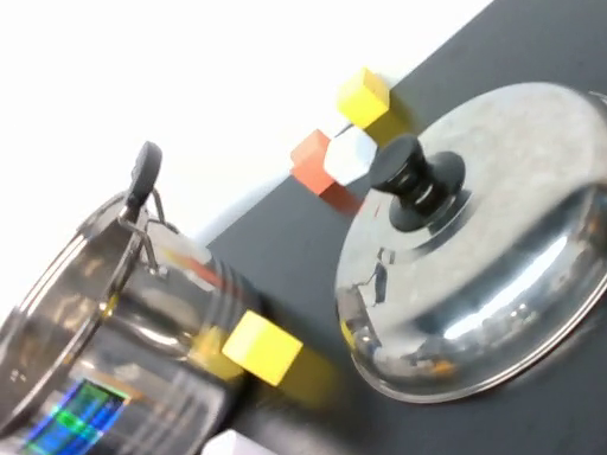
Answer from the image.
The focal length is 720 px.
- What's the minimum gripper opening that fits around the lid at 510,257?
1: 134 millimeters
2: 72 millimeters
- 1
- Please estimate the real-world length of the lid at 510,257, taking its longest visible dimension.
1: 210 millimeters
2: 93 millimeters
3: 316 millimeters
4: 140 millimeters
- 1
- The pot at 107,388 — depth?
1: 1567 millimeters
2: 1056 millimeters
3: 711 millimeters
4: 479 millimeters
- 4
